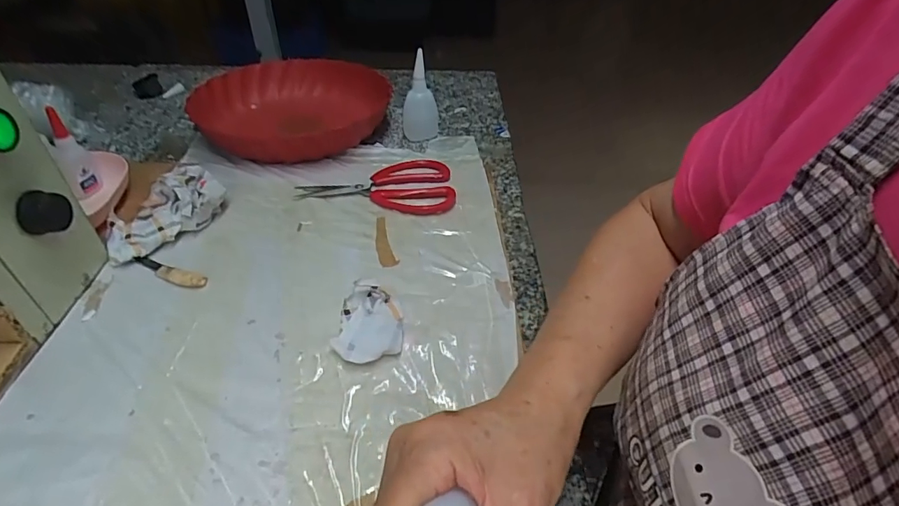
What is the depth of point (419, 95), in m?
0.565
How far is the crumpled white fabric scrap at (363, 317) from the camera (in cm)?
36.5
